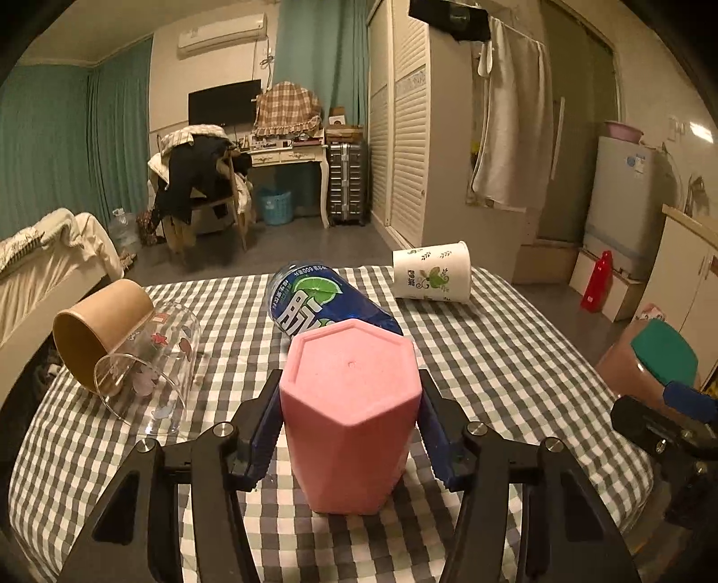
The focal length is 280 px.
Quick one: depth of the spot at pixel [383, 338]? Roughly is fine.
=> I'd estimate 0.1 metres.
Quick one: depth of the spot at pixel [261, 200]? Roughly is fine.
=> I'd estimate 2.3 metres.
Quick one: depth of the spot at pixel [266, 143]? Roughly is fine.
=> I'd estimate 1.9 metres.
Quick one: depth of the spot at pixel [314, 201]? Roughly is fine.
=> I'd estimate 2.4 metres.
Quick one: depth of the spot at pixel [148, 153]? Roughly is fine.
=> I'd estimate 2.0 metres.
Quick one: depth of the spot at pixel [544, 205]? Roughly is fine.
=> I'd estimate 1.2 metres.
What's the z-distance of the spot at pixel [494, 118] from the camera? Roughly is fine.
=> 0.9 metres or so.
